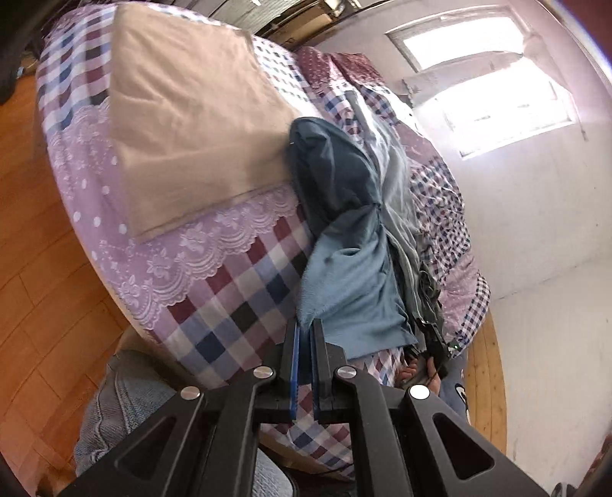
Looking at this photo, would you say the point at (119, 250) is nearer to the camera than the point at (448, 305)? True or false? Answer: True.
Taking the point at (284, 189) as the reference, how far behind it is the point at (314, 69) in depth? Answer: Close to 0.318 m.
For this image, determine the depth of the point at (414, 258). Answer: Its depth is about 0.669 m.
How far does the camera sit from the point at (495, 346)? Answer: I'd say 1.099 m.
